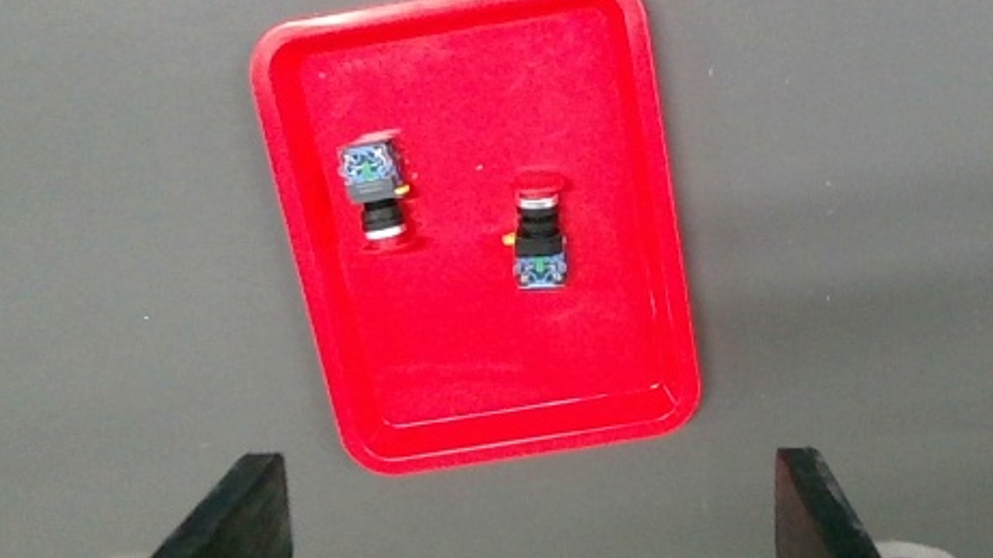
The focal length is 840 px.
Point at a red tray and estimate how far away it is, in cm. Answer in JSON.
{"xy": [455, 365], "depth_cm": 62.6}
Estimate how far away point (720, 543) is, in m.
0.659
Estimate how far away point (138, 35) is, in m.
0.573
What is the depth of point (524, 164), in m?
0.592
